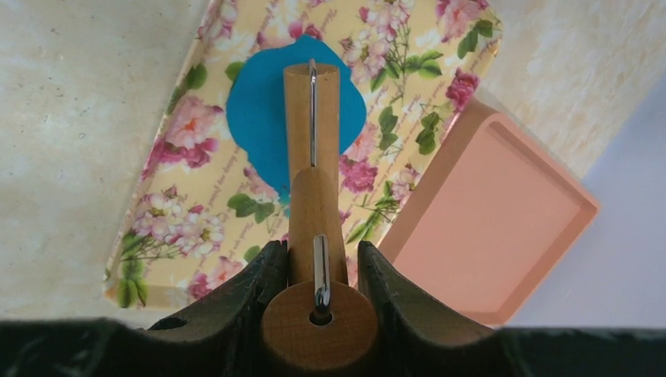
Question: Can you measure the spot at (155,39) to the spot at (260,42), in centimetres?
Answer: 5.7

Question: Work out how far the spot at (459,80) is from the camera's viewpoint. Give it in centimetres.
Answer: 31.7

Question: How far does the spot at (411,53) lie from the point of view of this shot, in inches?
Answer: 11.1

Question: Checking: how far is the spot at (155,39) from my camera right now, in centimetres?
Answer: 20.2

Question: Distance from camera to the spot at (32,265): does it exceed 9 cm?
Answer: yes

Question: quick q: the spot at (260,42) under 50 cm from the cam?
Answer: yes

